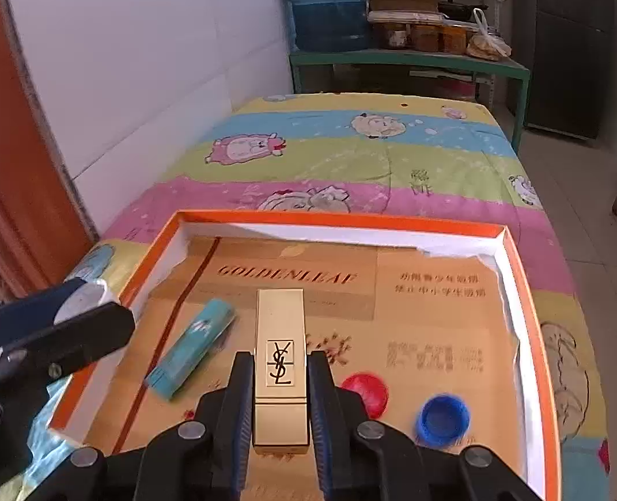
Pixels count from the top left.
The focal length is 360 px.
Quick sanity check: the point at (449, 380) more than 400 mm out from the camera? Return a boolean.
false
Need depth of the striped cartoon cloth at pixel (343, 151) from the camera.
455 mm
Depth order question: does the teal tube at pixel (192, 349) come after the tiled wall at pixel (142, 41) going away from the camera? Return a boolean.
false
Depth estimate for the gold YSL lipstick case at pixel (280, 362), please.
110 mm
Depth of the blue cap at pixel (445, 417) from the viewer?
181 mm
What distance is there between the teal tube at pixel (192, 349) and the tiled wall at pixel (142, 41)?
427 mm
